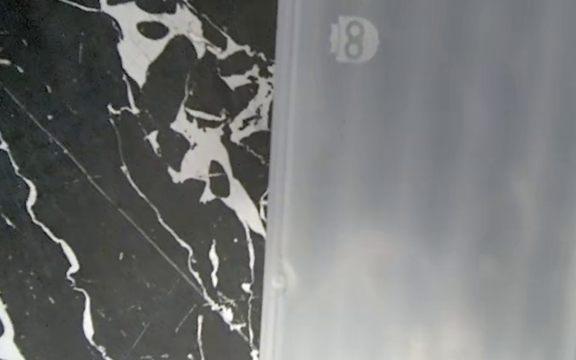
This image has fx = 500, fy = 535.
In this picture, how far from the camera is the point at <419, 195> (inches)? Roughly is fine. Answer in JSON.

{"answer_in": 5}

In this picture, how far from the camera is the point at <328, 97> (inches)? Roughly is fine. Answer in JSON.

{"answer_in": 5}

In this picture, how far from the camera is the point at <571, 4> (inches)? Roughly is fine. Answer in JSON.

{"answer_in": 4}

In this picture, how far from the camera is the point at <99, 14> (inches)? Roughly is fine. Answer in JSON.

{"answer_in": 6}

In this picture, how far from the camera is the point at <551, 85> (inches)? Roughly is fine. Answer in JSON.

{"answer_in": 4}

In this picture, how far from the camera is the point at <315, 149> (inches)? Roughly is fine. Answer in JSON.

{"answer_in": 5}

